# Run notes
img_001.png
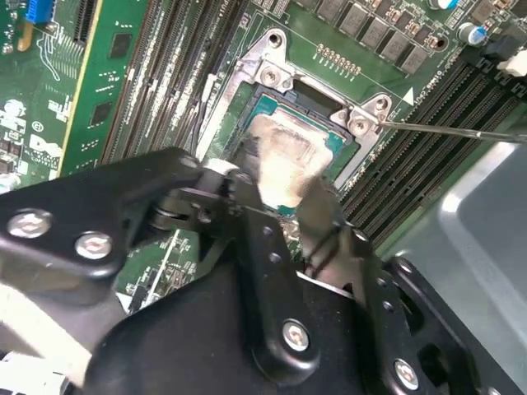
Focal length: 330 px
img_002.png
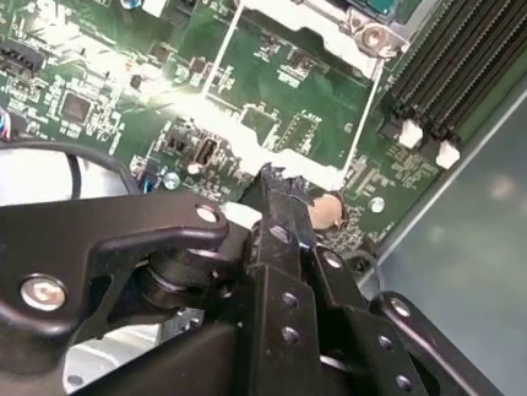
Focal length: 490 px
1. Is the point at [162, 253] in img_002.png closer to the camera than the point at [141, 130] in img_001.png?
Yes.
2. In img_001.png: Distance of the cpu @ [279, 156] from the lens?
156 mm.
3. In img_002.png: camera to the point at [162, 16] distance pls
180 mm.
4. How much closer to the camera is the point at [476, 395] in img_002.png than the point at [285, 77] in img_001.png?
40 mm.
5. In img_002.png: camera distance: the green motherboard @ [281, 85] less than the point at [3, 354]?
No.
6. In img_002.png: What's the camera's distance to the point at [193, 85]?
209 mm.
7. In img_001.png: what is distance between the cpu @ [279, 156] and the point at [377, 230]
77 mm.
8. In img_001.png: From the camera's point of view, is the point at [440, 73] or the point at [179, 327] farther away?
The point at [440, 73].
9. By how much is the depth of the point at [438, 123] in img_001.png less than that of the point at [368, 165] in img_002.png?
80 mm.
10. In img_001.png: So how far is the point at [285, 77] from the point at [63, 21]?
93 mm.
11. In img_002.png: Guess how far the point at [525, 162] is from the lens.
195 mm.
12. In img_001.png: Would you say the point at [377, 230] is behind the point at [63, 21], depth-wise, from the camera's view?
Yes.
